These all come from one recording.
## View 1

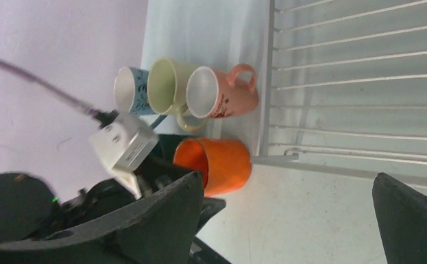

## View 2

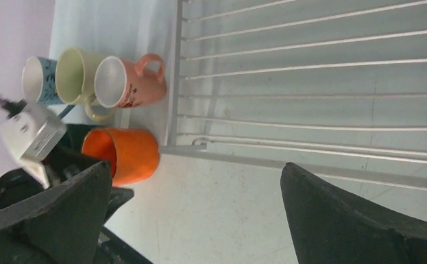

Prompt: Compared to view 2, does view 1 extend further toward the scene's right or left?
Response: left

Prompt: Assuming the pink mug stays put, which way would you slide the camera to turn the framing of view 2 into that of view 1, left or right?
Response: left

